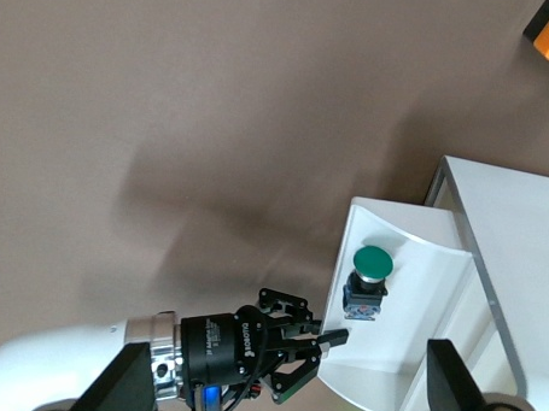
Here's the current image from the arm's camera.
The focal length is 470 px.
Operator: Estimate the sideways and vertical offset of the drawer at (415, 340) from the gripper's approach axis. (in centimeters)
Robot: Go 12 centimeters right and 17 centimeters down.
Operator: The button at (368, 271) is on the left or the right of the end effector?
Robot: I'd say right.
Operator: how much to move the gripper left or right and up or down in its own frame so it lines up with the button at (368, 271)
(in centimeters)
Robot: You'd move 6 centimeters right and 6 centimeters down.
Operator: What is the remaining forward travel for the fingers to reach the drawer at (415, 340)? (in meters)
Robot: Estimated 0.35 meters.
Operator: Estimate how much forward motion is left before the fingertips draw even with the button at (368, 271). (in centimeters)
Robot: Close to 27 centimeters.
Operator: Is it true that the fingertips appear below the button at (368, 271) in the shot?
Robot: Yes.
